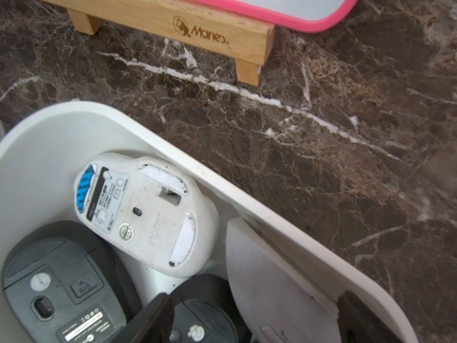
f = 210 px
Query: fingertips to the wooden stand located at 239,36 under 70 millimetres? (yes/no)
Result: No
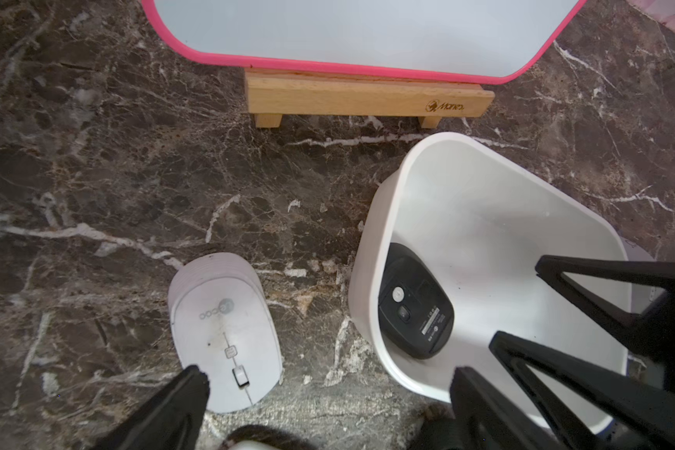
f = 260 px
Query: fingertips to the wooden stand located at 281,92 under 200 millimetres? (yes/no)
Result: Yes
